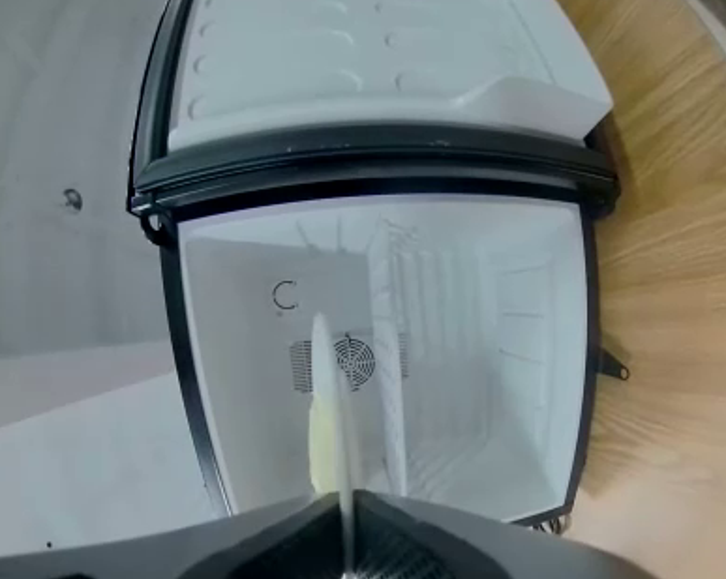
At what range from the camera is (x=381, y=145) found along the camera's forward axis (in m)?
0.20

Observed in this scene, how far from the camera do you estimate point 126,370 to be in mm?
1081

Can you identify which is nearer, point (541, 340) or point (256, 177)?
point (256, 177)

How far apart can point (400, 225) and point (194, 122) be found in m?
0.22

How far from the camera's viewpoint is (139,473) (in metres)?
2.10

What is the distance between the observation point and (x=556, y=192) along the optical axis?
0.889 feet

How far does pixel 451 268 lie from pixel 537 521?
0.39 meters

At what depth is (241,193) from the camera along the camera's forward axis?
0.24m

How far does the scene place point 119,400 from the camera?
2171 millimetres

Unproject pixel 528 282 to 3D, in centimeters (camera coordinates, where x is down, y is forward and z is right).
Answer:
(-1.7, 36.2, 22.3)

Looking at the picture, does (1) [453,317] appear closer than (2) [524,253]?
No

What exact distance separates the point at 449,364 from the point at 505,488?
21.5 cm

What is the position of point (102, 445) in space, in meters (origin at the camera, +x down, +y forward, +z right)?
(1.305, 1.762, -2.453)

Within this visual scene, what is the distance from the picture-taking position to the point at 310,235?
31.4cm

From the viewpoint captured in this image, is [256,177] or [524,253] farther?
[524,253]

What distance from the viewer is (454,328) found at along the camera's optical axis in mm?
462

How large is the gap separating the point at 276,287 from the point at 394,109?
0.31 metres
